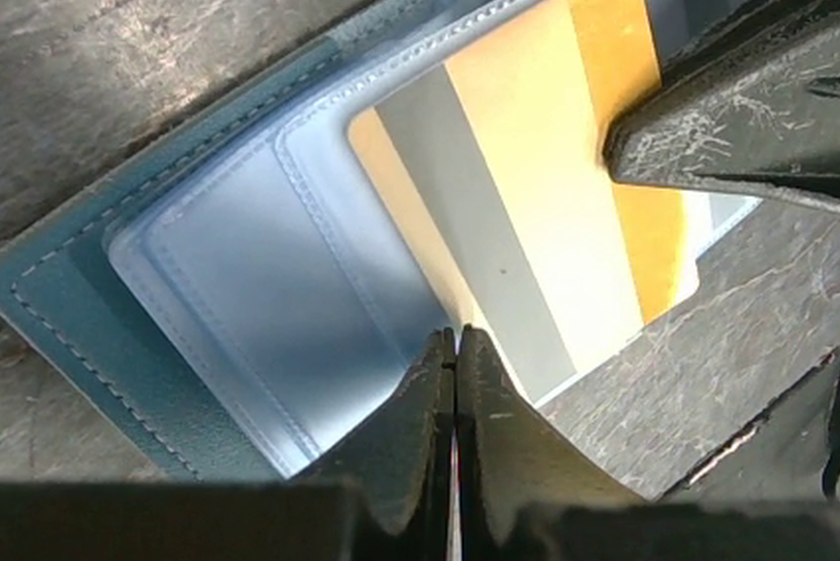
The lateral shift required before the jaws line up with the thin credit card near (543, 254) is 17 mm to the right.
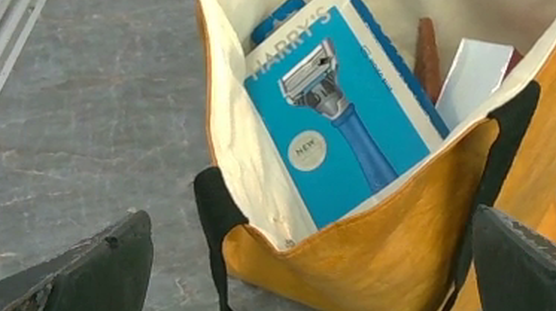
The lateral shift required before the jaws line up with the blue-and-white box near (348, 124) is 22 mm to the right.
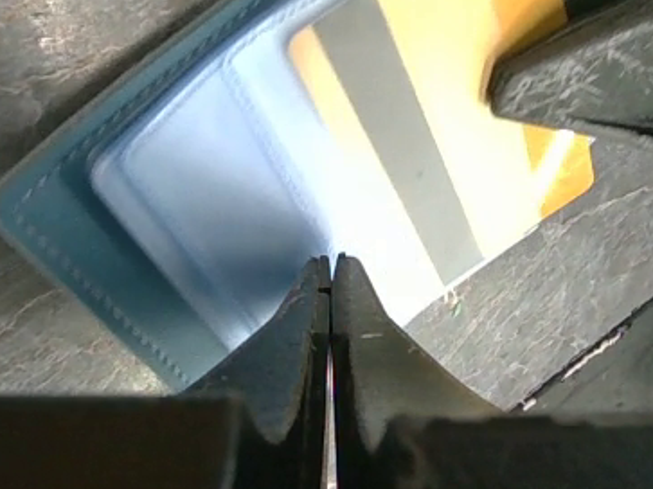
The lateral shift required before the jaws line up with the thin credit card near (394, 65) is 13 mm to the right.
